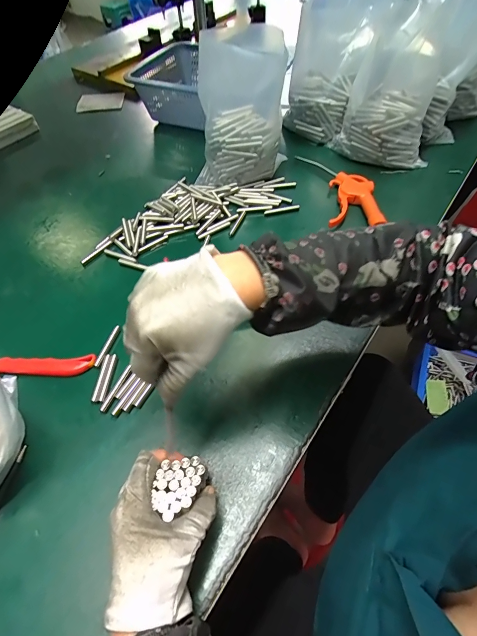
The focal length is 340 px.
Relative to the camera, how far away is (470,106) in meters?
0.686

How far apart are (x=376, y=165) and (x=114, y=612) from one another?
0.714 m

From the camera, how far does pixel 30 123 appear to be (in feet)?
2.617

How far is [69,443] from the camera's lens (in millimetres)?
350

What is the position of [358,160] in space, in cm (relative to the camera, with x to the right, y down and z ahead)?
(22.4, -29.5, 63.1)

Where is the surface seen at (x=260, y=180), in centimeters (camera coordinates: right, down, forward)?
(3.9, -24.7, 60.8)

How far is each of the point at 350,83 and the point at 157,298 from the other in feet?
2.134

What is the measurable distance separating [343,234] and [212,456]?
0.784 feet

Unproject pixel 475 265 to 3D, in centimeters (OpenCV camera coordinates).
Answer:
(16.4, -3.6, 23.3)

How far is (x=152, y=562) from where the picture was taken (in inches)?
9.31

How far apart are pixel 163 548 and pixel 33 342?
1.243 feet

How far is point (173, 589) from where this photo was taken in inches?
9.24

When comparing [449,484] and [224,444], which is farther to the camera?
[224,444]

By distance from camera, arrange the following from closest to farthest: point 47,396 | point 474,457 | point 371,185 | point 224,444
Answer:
point 474,457 < point 224,444 < point 47,396 < point 371,185

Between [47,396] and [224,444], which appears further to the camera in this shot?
[47,396]

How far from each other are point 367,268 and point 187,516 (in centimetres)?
23.1

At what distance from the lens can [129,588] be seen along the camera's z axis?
9.03 inches

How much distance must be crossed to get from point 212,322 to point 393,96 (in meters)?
0.596

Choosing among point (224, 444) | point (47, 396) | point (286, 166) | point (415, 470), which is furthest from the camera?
point (286, 166)

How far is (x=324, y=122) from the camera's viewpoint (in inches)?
25.75

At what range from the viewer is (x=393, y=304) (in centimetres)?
26.6

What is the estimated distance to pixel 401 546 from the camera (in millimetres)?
218

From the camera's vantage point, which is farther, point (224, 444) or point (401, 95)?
point (401, 95)
